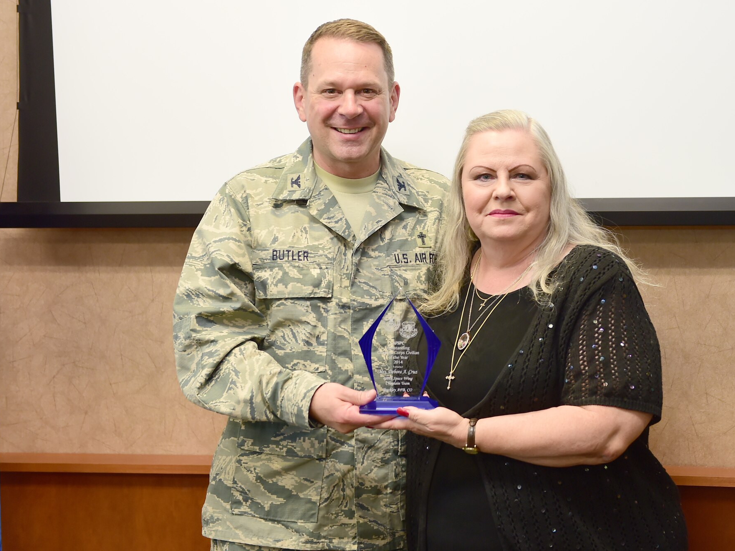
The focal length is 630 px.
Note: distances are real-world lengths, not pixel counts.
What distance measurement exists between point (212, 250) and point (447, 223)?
0.60 metres

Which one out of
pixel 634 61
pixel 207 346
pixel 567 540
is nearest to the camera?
pixel 567 540

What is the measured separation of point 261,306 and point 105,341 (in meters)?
1.00

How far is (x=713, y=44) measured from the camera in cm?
199

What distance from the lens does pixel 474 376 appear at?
132 centimetres

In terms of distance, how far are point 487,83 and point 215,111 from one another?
0.93 m

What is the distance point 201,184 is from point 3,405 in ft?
3.66

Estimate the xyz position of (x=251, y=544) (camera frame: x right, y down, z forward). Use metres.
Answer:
(-0.28, 0.64, 1.50)

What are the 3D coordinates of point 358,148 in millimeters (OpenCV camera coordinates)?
(-22, -322, 1594)

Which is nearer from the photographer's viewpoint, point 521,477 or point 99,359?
point 521,477

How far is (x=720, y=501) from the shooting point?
6.52 feet

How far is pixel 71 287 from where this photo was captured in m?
2.30

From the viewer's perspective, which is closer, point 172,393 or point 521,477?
point 521,477

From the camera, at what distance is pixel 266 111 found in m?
2.16

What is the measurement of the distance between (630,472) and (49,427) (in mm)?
2010

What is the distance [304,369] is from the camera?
5.03ft

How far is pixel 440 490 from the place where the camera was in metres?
1.34

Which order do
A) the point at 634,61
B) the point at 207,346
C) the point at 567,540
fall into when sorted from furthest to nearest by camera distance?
1. the point at 634,61
2. the point at 207,346
3. the point at 567,540

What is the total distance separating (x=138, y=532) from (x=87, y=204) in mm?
1143

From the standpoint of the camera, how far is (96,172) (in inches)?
86.4

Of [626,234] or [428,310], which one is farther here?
[626,234]

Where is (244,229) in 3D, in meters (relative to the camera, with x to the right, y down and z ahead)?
(-0.31, -0.12, 1.58)

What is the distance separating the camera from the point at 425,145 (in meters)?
2.11
